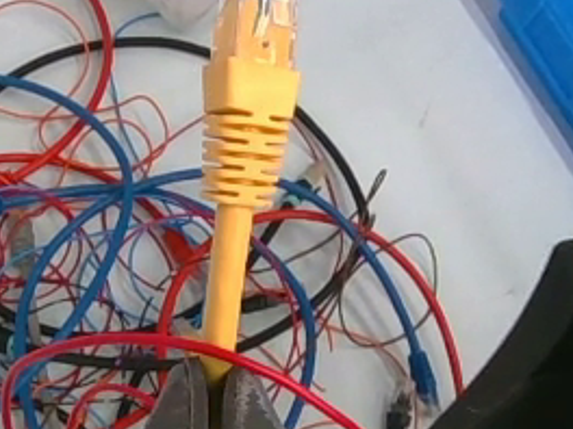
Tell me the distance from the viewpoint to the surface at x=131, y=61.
55.7 cm.
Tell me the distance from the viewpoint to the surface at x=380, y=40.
64.7 cm.
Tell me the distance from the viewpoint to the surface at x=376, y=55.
63.9 cm.
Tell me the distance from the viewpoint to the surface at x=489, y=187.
62.7 cm.
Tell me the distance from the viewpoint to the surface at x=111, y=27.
56.2 cm.
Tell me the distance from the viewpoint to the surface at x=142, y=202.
51.1 cm.
